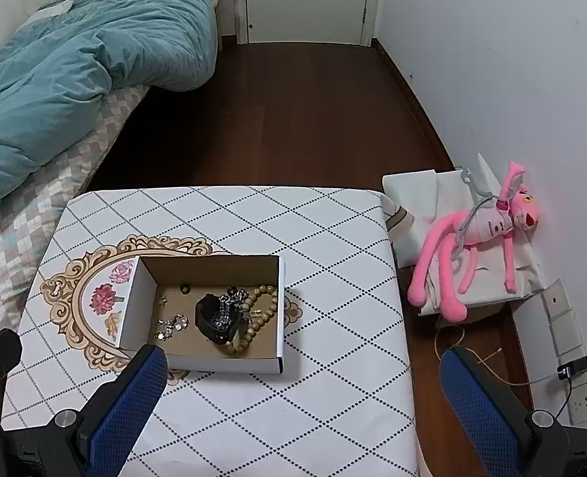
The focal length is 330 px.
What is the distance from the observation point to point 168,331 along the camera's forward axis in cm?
38.2

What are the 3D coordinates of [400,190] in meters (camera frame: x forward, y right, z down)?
(0.873, 0.296, -0.136)

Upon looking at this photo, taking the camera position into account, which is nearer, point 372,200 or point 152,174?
point 372,200

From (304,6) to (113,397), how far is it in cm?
233.0

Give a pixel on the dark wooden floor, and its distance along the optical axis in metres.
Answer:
(284, 116), 1.426 metres

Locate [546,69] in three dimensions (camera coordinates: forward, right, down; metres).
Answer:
(0.544, 0.611, -0.425)

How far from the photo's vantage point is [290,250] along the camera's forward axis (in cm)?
46.1

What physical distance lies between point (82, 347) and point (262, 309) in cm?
26.0

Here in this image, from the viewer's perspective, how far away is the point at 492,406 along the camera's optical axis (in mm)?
68

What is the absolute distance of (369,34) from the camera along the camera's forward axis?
194.4 cm

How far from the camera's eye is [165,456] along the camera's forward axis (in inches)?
11.53

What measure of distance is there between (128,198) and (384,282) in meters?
0.44

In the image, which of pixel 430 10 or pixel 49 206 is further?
pixel 430 10

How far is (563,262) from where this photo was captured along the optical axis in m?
0.57

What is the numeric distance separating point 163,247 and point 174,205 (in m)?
0.08

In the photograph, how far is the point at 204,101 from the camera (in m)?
1.51

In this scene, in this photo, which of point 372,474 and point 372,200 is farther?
point 372,200

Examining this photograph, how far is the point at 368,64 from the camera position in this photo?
5.979 ft

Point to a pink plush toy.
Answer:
(476,239)
